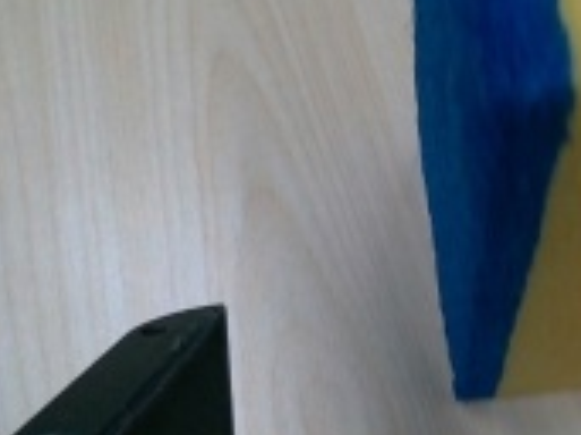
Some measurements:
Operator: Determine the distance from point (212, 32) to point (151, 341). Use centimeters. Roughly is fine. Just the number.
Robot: 14
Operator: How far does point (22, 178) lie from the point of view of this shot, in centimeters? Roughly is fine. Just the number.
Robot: 21
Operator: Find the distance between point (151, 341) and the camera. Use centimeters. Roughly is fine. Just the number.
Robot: 9
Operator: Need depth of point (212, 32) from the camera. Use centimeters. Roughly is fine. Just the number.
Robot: 22
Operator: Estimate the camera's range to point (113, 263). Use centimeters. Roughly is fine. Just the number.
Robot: 19
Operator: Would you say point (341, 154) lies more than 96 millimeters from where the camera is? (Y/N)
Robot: Y
